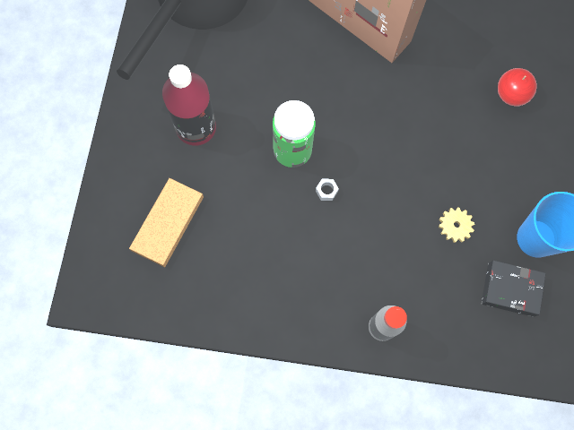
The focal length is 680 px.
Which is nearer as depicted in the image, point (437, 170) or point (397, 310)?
point (397, 310)

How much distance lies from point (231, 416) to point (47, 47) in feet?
3.83

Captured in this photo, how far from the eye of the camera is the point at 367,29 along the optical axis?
1147 millimetres

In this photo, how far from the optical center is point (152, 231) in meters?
1.07

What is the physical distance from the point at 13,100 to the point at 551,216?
59.60 inches

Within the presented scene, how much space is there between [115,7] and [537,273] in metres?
1.50

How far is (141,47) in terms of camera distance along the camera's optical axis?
3.459ft

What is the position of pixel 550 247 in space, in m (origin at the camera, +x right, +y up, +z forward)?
(0.388, -0.048, 0.987)

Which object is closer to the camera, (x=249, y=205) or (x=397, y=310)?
(x=397, y=310)

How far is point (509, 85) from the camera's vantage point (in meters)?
1.11

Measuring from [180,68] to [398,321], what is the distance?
467 millimetres

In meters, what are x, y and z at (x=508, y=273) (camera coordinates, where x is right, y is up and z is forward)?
(0.347, -0.092, 1.055)

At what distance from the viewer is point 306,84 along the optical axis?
45.95 inches

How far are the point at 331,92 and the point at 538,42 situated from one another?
0.39 meters

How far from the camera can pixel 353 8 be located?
3.691 ft

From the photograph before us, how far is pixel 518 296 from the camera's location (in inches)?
41.15

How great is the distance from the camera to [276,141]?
41.10 inches

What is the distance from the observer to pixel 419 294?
42.27 inches

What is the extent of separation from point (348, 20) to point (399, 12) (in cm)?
14.5

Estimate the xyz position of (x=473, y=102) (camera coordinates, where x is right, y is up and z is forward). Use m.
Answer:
(0.321, 0.194, 1.162)
